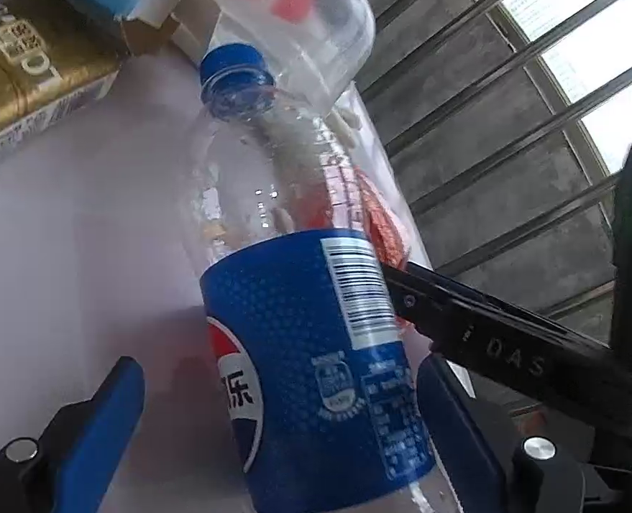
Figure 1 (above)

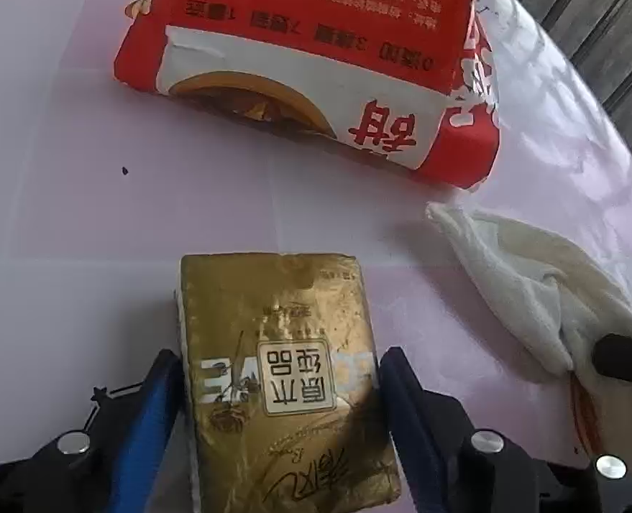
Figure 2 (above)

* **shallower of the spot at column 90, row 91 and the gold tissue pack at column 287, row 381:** the gold tissue pack at column 287, row 381
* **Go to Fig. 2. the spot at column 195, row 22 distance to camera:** 0.142 m
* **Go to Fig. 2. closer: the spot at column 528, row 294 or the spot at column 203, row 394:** the spot at column 203, row 394
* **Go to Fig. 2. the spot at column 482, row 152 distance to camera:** 0.166 m
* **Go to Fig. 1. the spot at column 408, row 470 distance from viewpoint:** 0.095 m
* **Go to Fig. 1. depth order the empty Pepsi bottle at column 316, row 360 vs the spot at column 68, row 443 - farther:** the empty Pepsi bottle at column 316, row 360
